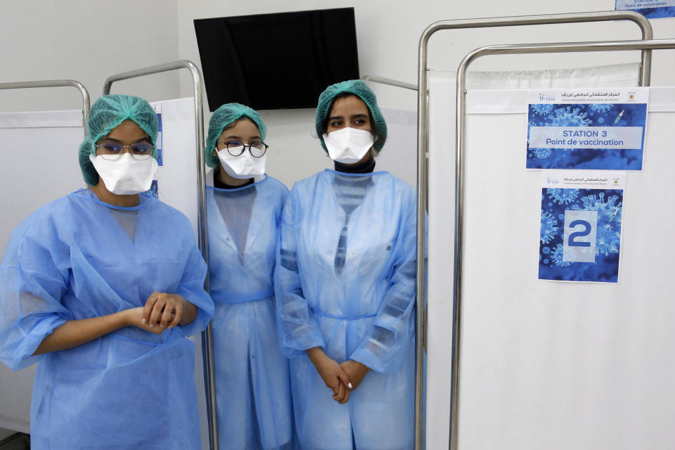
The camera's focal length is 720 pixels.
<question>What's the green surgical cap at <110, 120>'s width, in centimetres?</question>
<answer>About 21.1 cm.</answer>
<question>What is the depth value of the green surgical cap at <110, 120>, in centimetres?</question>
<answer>173.1 cm, roughly.</answer>
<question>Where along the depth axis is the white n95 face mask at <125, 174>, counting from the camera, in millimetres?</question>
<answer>That's 1718 mm.</answer>
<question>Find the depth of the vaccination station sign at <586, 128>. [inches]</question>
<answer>I'd say 67.2 in.</answer>
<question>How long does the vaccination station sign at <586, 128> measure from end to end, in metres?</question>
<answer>Approximately 0.280 m.</answer>
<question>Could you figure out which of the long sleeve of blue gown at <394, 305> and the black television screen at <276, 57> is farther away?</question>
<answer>The black television screen, I'd say.</answer>
